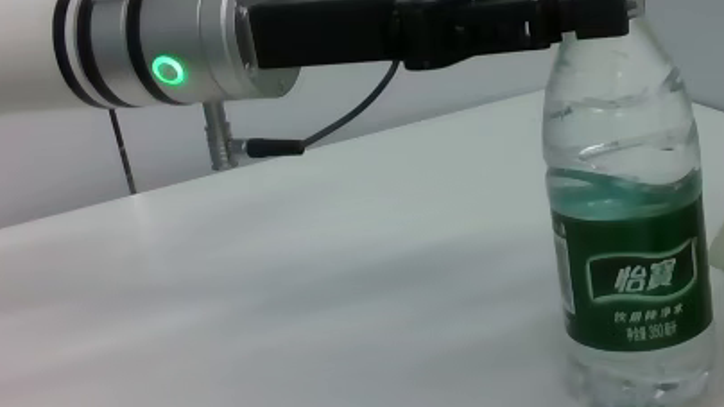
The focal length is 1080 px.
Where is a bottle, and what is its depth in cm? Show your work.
Pixel: (622, 140)
Edges: (547, 188), (699, 174)
Size in the image = sqrt((699 - 547)^2 + (188 - 174)^2) = 153 px
Actual size ≈ 5.6 cm
Depth = focal length * actual size / size in the image = 1080 * 5.6 / 153 = 39.5 cm
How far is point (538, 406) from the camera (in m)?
0.454
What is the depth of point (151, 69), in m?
0.430
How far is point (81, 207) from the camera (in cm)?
83.4
